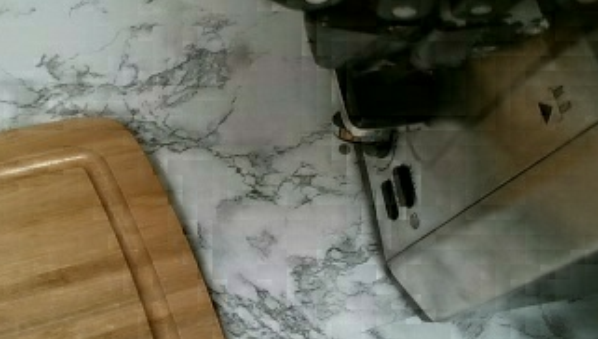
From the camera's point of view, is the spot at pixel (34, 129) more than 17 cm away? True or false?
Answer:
true
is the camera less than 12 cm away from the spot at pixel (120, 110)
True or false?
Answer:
false
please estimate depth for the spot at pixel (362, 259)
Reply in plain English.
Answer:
Close to 26.9 cm.
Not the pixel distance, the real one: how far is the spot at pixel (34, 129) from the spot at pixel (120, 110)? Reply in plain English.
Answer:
I get 4.3 cm.
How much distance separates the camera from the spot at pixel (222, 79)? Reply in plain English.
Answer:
It's 29.1 cm away.
